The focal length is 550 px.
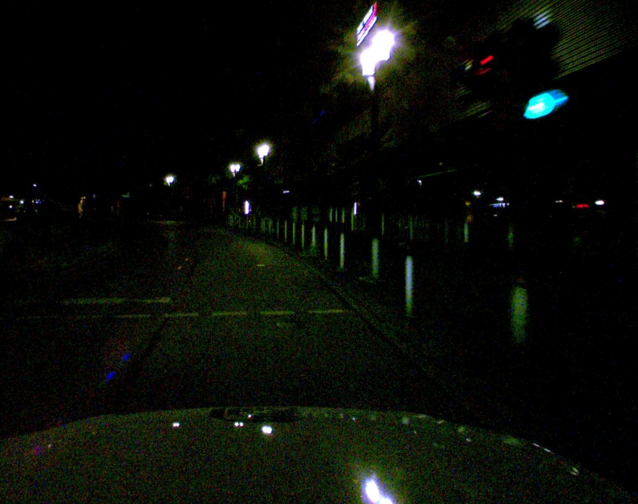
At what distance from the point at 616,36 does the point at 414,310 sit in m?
4.19

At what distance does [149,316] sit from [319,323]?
243 cm

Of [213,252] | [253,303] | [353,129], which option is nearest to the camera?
[253,303]

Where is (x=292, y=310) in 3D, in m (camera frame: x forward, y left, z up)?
(8.09, 0.42, -0.84)

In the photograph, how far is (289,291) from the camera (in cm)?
984

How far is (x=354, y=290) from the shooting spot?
9831 millimetres

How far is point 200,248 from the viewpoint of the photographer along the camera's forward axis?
20534mm

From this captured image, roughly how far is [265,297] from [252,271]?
3640 millimetres

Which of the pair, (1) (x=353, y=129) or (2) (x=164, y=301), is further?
(1) (x=353, y=129)

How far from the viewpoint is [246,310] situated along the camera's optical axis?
26.7ft

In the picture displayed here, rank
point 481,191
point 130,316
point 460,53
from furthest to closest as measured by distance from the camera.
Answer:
1. point 481,191
2. point 130,316
3. point 460,53

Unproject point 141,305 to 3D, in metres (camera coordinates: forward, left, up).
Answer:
(8.66, 2.88, -0.86)

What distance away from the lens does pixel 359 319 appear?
7.57 m

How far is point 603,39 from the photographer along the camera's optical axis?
7188 mm

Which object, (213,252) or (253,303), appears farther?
(213,252)

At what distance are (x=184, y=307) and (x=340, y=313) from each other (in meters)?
2.38

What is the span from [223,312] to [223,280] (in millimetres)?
3431

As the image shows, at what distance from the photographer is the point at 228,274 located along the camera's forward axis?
12.3m

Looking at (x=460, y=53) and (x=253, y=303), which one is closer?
(x=460, y=53)

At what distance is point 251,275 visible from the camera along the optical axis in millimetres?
12238

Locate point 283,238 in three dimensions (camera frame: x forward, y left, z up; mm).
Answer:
(24035, 1655, 573)

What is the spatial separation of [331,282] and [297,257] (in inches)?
202

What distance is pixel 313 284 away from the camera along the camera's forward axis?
35.2ft
